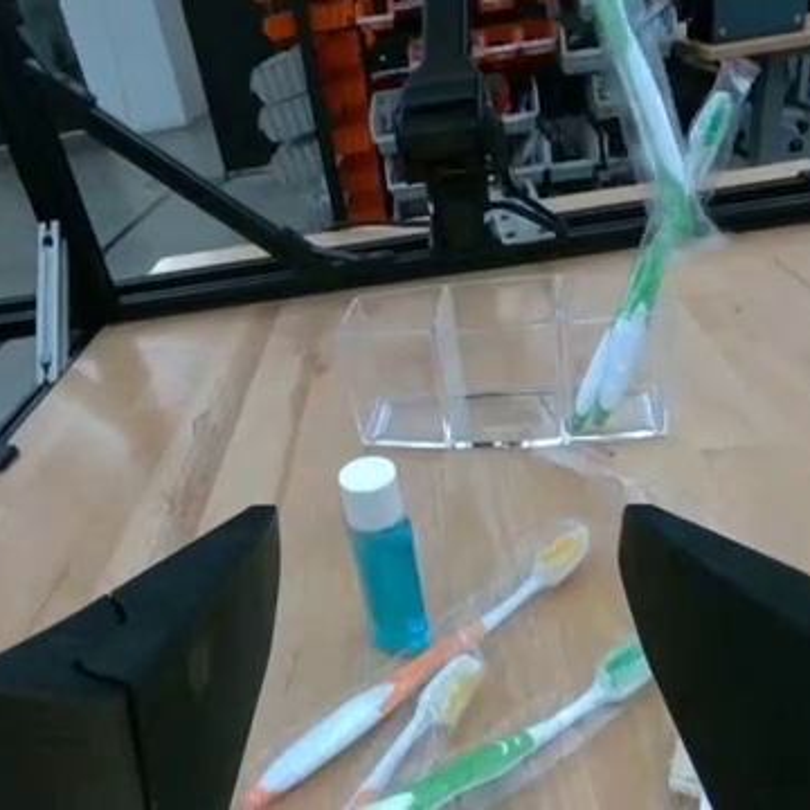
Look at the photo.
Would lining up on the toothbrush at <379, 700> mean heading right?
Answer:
No.
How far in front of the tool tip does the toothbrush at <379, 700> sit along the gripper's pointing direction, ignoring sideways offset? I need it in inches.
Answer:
5.2
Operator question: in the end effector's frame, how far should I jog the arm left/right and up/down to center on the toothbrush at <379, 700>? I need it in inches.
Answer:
left: 0.4 and down: 6.0
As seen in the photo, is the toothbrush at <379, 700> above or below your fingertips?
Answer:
Below.
